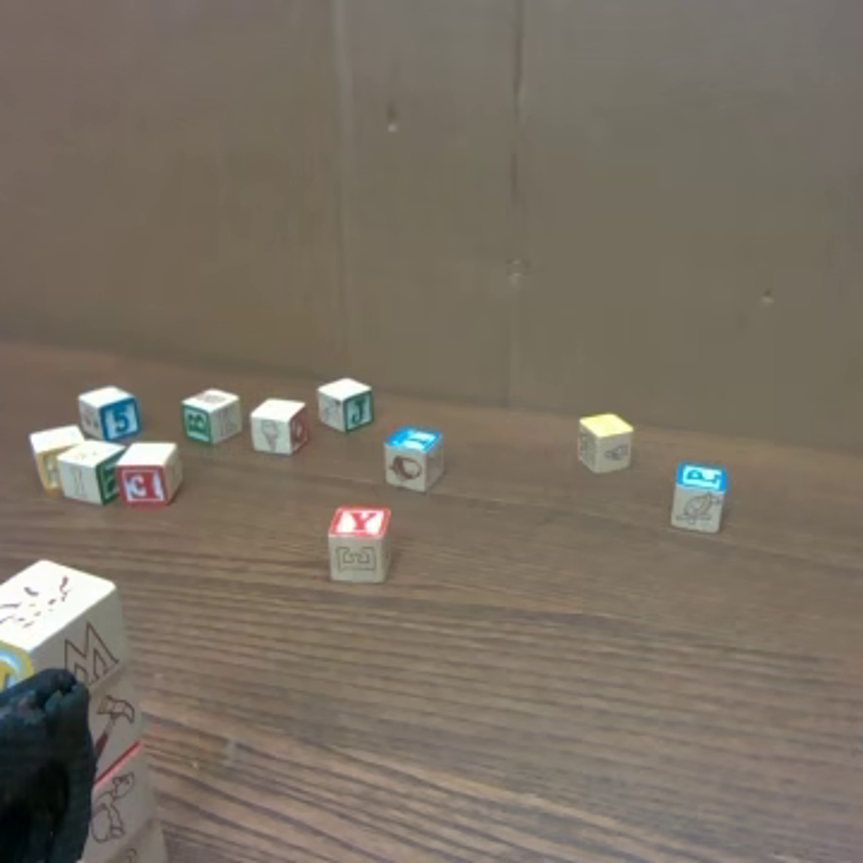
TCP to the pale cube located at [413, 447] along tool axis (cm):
38.6
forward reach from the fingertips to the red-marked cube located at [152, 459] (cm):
36.1
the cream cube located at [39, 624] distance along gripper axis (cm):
9.6
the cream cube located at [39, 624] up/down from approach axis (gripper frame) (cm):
down: 6.4
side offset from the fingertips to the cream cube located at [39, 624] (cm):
left: 12.5
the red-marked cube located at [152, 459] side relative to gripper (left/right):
left
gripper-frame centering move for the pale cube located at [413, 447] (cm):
left: 5.9, down: 15.2
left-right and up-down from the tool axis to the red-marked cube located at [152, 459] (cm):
left: 22.0, down: 14.8
